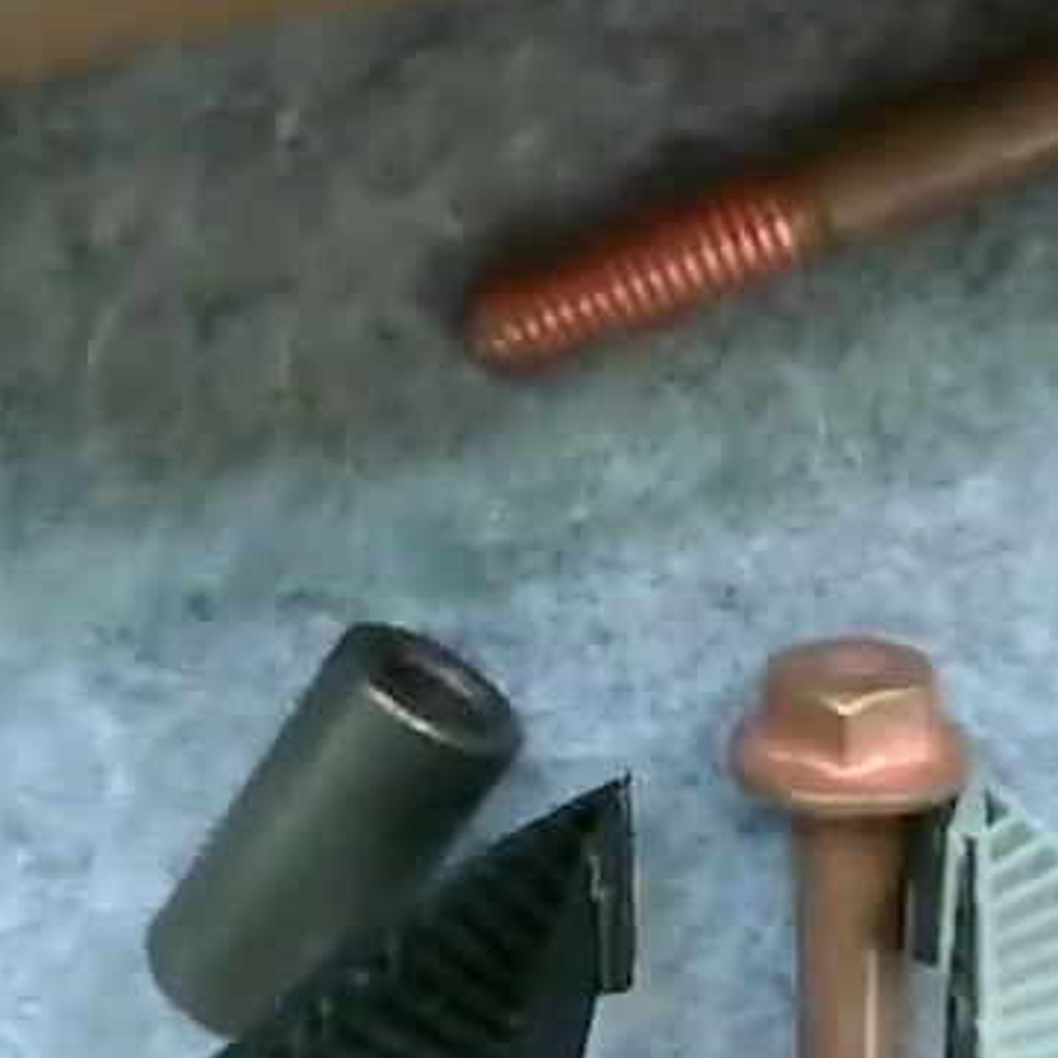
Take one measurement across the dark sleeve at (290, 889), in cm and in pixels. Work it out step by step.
True span ≈ 3.8 cm
Edges: (196, 1022), (458, 655)
Span in the image = √((458 − 196)² + (1022 − 655)²) = 451 px
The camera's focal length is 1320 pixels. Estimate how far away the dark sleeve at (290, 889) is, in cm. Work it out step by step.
Distance from the camera = focal length × true span ÷ span in the image = 1320 × 3.8 ÷ 451 = 11.1 cm
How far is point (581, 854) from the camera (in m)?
0.112
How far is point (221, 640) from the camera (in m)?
0.118
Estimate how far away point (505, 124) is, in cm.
10.7
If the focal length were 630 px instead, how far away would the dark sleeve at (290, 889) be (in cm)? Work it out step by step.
Distance from the camera = focal length × true span ÷ span in the image = 630 × 3.8 ÷ 451 = 5.3 cm
